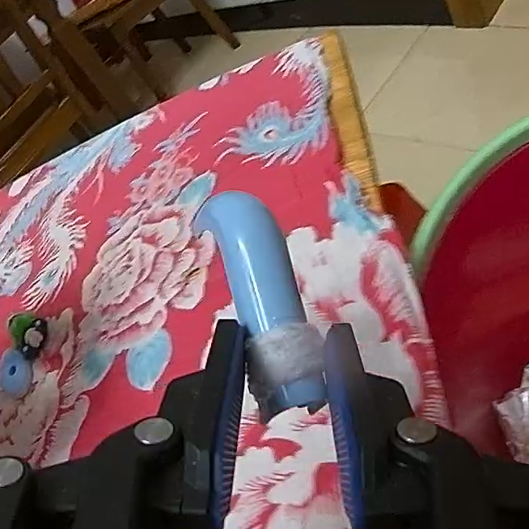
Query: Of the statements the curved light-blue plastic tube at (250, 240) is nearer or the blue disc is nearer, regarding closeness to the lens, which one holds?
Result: The curved light-blue plastic tube is nearer
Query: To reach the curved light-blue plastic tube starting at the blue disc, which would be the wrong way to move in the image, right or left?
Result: Left
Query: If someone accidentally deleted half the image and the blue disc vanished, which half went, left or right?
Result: Left
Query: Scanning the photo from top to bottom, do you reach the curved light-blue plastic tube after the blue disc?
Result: No
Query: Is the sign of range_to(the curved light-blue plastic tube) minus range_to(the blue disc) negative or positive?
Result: Negative
